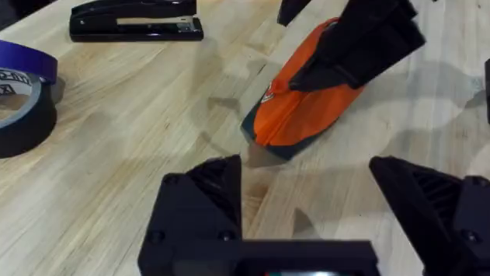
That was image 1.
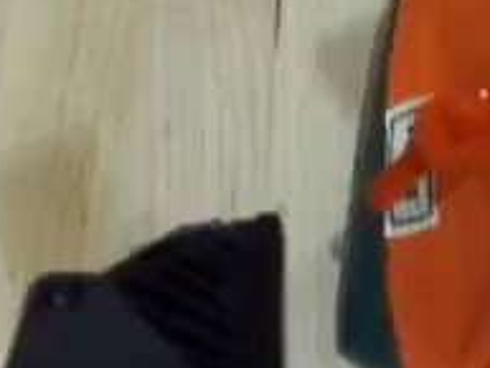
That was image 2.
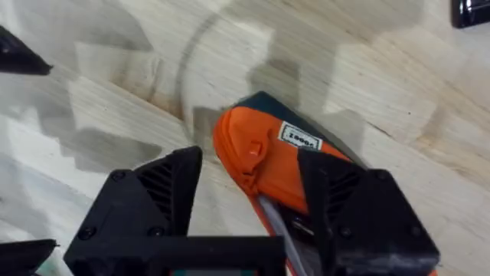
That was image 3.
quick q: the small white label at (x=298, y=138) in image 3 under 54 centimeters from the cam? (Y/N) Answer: Y.
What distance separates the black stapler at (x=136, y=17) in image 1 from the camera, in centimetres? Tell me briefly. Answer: 38.9 centimeters from the camera.
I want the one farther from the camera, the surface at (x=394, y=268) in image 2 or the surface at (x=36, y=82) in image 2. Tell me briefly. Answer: My answer is the surface at (x=36, y=82) in image 2.
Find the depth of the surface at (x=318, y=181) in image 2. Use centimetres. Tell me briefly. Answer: I'd say 29.5 centimeters.
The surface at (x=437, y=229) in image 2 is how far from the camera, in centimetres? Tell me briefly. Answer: Close to 23.3 centimeters.
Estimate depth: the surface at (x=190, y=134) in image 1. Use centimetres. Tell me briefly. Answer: It's 35.1 centimeters away.
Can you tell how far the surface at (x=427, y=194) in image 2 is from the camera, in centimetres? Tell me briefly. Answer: Maybe 23.7 centimeters.
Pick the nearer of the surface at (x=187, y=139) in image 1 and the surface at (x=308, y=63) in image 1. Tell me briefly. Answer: The surface at (x=308, y=63) in image 1, it seems.
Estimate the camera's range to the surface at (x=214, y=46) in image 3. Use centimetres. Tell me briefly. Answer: That's 25.6 centimeters.
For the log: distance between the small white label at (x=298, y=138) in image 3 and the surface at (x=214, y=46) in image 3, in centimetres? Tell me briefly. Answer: approx 11.4 centimeters
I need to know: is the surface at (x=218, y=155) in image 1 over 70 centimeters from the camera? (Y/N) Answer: N.
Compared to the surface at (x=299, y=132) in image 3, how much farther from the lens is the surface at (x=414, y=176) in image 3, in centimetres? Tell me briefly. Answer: The surface at (x=414, y=176) in image 3 is farther by 4.6 centimeters.
